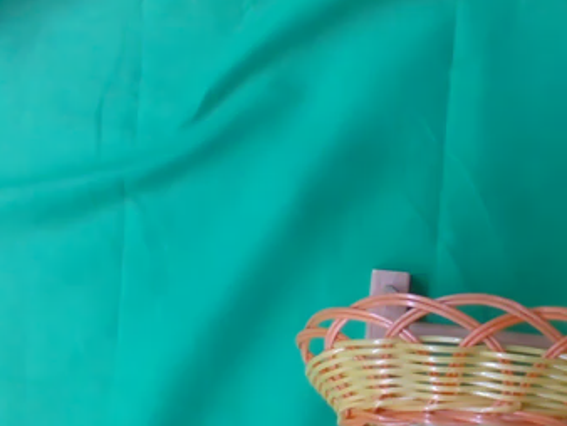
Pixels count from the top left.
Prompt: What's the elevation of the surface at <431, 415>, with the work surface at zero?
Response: About 12.7 centimetres.

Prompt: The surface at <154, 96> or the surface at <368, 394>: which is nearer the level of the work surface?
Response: The surface at <154, 96>.

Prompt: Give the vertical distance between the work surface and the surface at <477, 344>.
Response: About 13.4 centimetres.

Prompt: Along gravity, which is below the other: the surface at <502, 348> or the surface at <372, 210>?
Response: The surface at <372, 210>.

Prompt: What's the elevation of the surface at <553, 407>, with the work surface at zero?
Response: About 13.7 centimetres.

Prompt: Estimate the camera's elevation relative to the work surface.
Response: About 42.4 centimetres.

